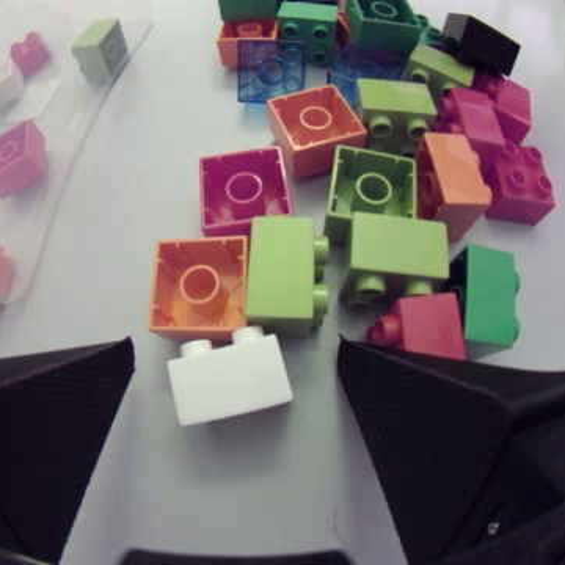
The length of the white brick is what? Measure in centimeters. Leave out the unit.
Answer: 3.2
